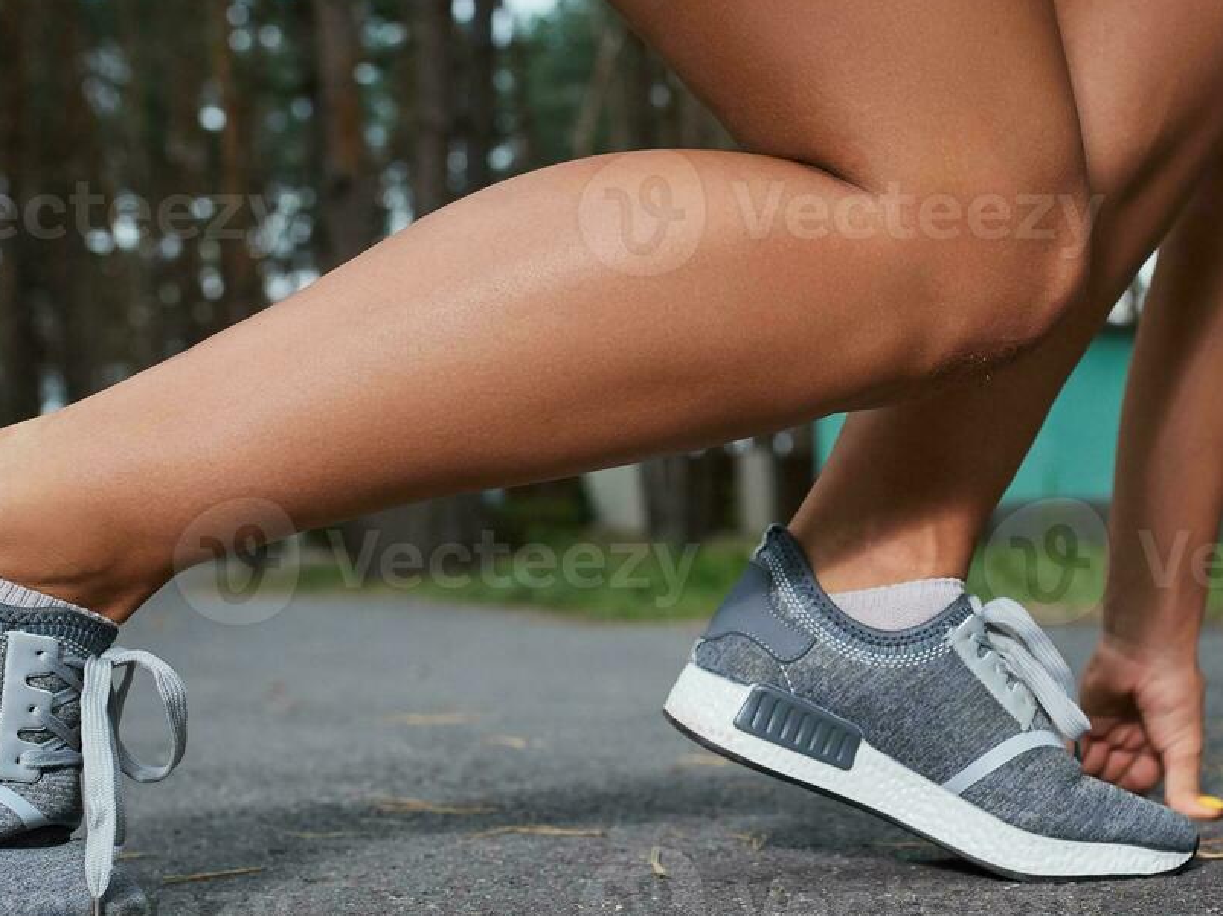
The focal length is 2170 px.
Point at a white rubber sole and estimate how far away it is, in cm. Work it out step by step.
Position in the image: (900, 793)
Opposite edges: (667, 703), (1182, 864)
Apparent span = sqrt((1182 - 667)^2 + (864 - 703)^2) = 540 px
True span: about 26.6 cm
Distance = focal length * true span / apparent span = 2170 * 26.6 / 540 = 106.9 cm
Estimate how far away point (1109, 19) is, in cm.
102.3
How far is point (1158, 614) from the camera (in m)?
1.275
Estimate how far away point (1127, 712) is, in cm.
132.8
